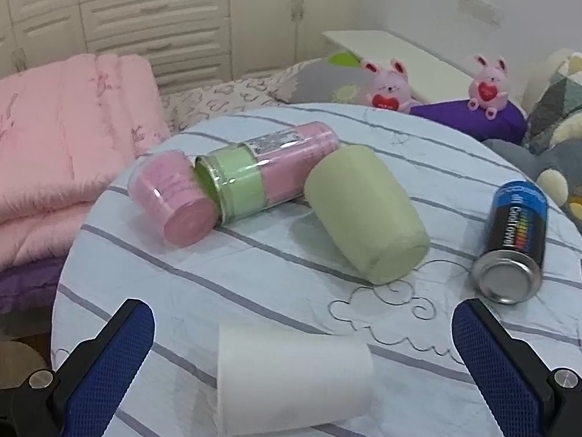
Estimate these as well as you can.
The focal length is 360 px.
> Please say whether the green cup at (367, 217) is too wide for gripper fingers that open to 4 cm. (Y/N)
Y
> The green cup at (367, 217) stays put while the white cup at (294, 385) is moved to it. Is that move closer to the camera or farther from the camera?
farther
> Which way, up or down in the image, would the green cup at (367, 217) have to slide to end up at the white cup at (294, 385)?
down
